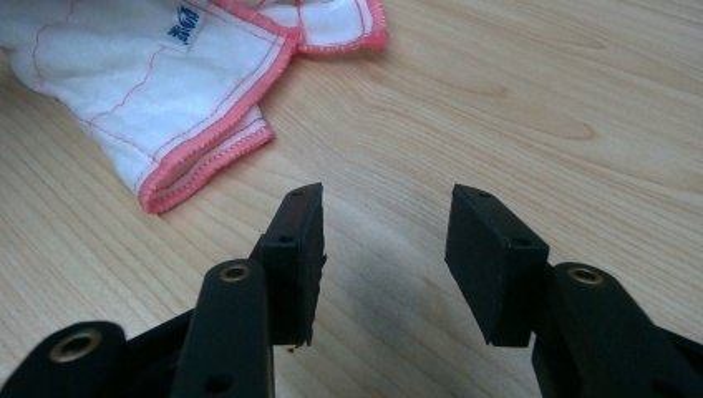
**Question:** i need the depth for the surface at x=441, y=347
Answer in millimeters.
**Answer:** 114

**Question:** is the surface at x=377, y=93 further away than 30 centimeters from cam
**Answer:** no

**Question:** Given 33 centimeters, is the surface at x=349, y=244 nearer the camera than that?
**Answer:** yes

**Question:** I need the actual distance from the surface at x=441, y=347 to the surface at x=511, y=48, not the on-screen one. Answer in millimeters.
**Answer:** 158

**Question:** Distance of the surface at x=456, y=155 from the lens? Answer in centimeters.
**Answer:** 15.4

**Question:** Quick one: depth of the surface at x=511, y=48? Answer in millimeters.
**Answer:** 190

